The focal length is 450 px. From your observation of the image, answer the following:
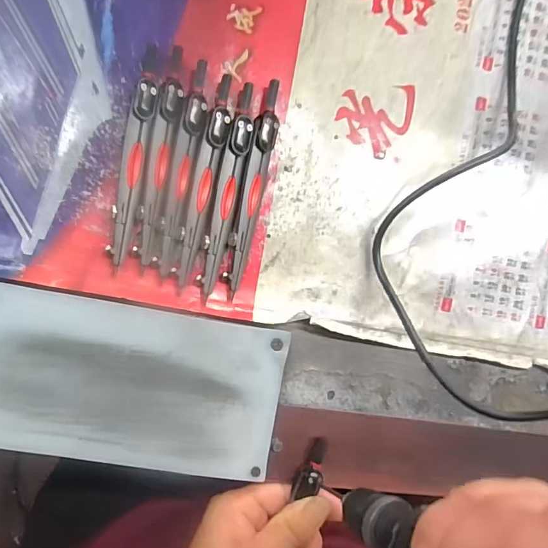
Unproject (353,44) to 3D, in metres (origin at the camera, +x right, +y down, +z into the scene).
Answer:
(0.046, -0.143, 0.312)

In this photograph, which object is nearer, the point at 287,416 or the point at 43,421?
the point at 43,421

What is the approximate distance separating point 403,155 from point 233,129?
0.378 feet

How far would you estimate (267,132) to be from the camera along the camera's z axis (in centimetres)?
28.3

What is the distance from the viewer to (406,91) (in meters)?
0.324

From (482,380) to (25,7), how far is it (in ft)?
1.216

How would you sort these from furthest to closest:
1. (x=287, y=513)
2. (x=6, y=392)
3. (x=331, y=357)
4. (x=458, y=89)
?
(x=458, y=89) > (x=331, y=357) > (x=287, y=513) > (x=6, y=392)

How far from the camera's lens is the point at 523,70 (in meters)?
0.350

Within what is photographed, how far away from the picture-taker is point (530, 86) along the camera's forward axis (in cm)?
35.1

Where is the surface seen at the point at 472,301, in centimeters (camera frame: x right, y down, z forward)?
(13.0, 2.0, 33.0)

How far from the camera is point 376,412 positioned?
305mm

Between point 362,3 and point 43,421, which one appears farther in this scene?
point 362,3

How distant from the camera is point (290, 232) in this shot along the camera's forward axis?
29.1 centimetres

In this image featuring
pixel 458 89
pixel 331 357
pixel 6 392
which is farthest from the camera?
pixel 458 89

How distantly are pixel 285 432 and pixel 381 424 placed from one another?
64 millimetres

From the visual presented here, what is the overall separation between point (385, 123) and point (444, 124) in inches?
1.67

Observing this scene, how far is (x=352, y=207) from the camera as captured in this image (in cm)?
30.6

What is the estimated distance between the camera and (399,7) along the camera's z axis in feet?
1.067

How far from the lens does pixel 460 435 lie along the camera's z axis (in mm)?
322

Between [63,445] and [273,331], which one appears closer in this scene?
[63,445]

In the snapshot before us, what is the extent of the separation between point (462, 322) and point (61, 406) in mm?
263

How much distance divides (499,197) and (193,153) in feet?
0.682

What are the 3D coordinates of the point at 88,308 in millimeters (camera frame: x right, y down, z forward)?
(-109, 20, 250)
